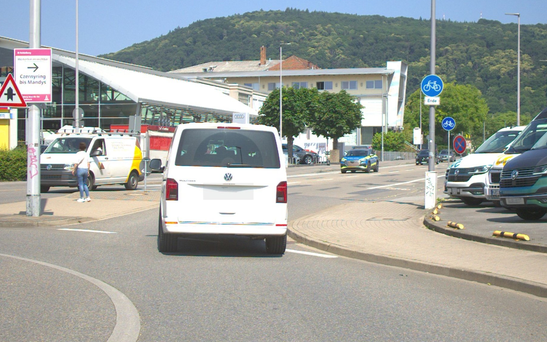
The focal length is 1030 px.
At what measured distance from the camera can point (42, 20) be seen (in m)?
22.8

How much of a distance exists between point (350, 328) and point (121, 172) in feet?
86.8

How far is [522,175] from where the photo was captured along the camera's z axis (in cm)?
1852

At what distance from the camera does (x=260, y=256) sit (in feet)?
50.2

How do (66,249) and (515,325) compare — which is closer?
(515,325)

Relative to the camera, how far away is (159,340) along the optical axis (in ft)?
26.7

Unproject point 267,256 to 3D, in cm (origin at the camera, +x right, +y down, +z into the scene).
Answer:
(-9, 127, 1533)

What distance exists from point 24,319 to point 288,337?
2.26 metres

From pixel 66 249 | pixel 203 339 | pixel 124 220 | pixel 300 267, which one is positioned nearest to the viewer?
pixel 203 339

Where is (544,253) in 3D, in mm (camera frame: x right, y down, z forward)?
(3857, 1166, 14622)

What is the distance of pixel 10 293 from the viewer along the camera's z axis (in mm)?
10065

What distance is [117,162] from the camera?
3454cm

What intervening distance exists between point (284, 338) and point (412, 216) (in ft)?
52.8

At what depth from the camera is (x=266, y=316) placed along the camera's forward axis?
942 centimetres

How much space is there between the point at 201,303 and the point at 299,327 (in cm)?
156

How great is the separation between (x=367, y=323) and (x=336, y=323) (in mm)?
292

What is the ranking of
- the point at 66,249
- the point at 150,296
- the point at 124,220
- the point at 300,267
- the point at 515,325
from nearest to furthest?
the point at 515,325
the point at 150,296
the point at 300,267
the point at 66,249
the point at 124,220

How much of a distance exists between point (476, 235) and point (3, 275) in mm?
8206

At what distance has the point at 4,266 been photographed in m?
12.5

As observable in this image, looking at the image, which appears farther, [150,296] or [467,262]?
[467,262]

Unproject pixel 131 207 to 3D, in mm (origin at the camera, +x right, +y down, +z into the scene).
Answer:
(-3722, 941, 26995)

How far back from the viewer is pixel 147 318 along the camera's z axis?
9.07m
